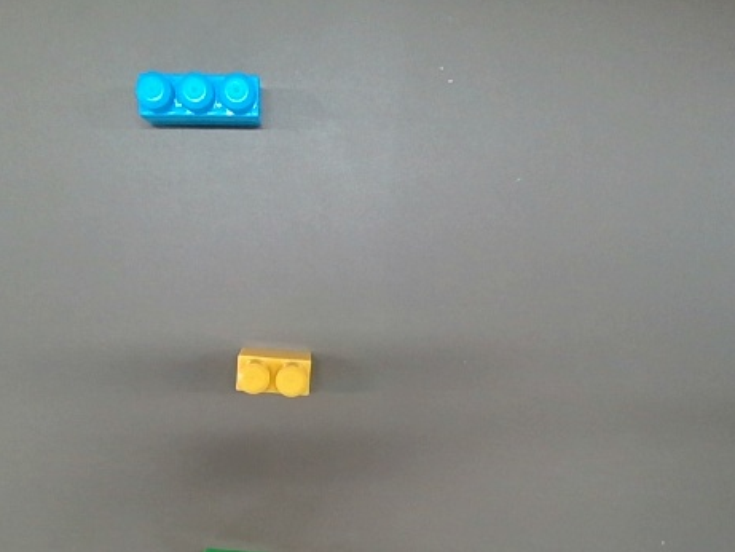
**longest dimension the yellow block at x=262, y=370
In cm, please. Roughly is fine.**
6 cm.

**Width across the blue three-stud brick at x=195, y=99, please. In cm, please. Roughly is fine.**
4 cm.

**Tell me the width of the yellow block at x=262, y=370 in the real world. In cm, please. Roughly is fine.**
3 cm.

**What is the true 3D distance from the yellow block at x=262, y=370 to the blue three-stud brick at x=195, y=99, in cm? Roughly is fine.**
22 cm.

